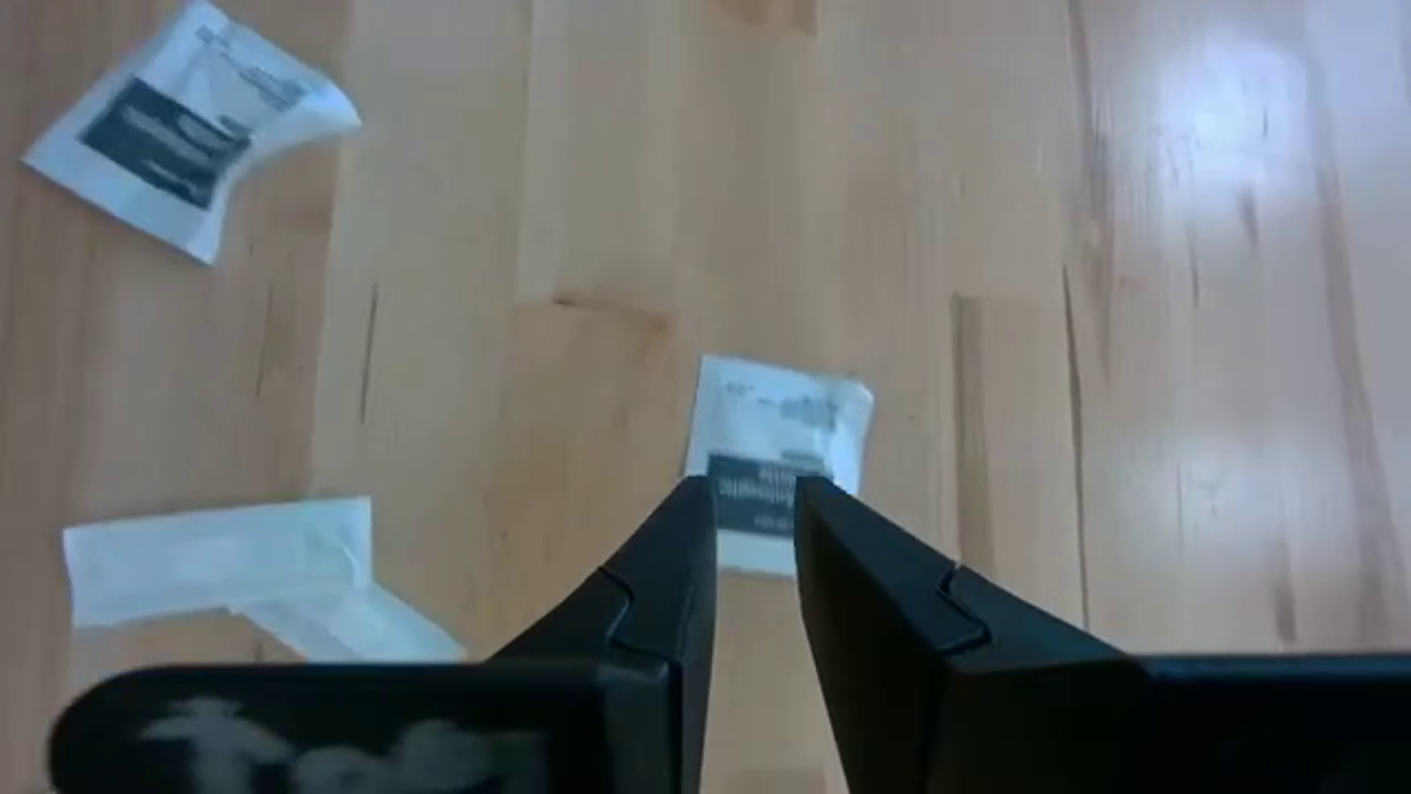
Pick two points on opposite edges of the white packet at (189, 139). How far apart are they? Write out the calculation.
Real size ≈ 5.6 cm
Opposite edges: (112, 213), (282, 52)
Size in pixels = √((282 - 112)² + (213 - 52)²) = 234 px
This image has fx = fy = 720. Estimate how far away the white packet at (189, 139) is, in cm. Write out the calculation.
Distance = focal length · real size / size in pixels = 720 · 5.6 / 234 = 17.2 cm
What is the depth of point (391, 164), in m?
0.185
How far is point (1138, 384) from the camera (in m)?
0.238
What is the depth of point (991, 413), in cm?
22.2
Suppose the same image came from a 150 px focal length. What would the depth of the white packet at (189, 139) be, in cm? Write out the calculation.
Distance = focal length · real size / size in pixels = 150 · 5.6 / 234 = 3.6 cm
